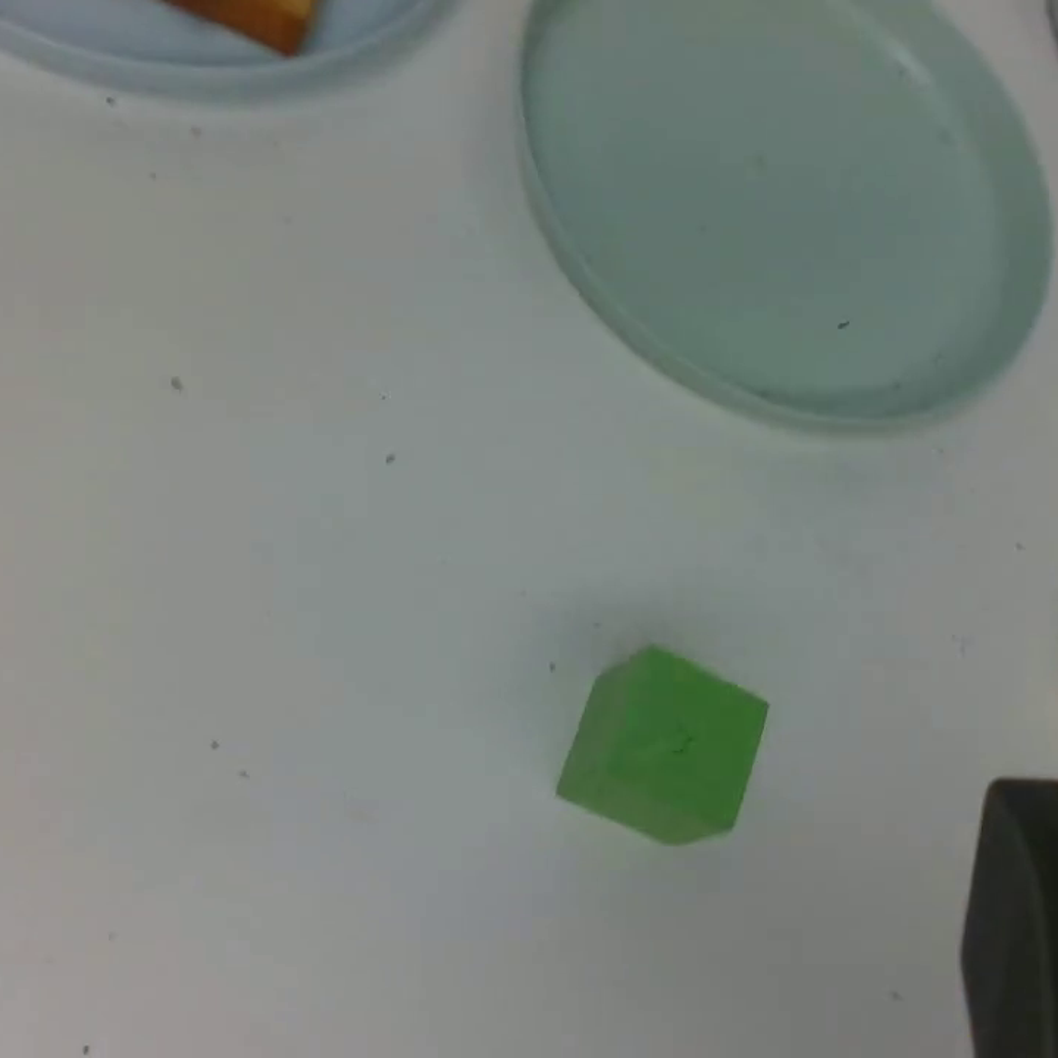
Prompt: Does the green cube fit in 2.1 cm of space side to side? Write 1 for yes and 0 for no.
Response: 0

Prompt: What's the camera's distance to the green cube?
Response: 31.7 cm

